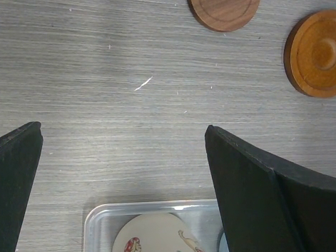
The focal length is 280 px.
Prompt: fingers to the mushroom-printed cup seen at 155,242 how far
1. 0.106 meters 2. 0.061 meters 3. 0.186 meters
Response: 3.

